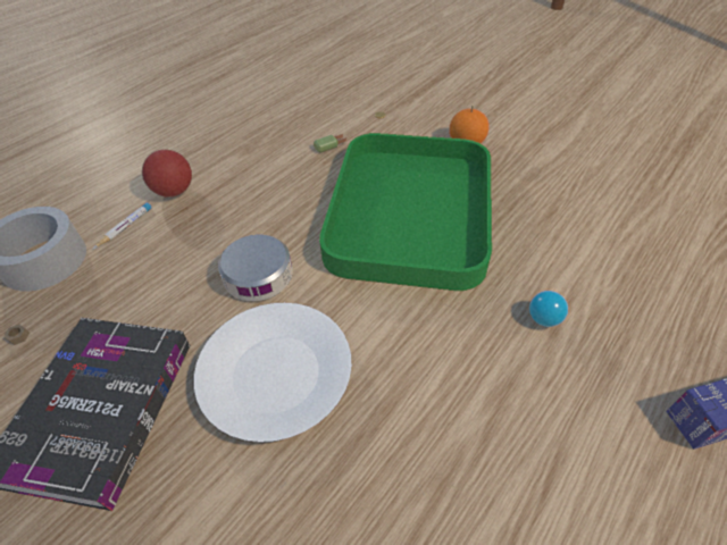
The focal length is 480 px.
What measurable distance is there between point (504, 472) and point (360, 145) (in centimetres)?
50.2

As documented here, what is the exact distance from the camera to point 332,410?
483 millimetres

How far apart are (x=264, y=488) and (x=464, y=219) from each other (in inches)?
16.22

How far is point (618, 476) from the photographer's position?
0.435m

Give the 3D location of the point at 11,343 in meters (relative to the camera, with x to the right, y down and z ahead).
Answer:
(-0.394, 0.080, 0.543)

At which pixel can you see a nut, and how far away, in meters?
(14, 336), 0.538 meters

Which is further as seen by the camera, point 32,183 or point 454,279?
point 32,183

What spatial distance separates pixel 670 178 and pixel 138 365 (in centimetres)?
74.6

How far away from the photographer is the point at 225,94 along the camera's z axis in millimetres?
896

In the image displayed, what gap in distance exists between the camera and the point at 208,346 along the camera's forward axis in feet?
1.680

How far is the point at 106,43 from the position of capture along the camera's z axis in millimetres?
1052

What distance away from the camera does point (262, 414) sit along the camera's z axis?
0.475 m

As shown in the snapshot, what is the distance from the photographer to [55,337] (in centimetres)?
54.8

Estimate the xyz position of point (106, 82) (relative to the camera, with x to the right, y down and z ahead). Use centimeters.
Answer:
(-49.8, -36.9, 93.8)

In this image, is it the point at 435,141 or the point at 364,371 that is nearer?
the point at 364,371

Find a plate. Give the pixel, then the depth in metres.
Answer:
(273, 371), 0.508 metres

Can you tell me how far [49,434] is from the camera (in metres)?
0.443

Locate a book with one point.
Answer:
[91,413]

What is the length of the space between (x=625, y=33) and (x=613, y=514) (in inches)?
39.26

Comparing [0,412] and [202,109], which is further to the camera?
[202,109]
